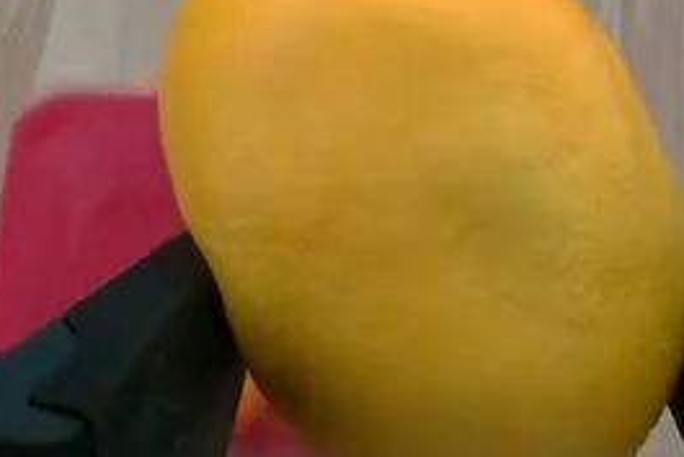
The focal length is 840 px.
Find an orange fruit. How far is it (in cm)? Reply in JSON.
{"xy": [424, 194], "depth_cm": 7.9}
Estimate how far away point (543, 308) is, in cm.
7.9
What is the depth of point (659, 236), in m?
0.083
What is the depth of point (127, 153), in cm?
30.2
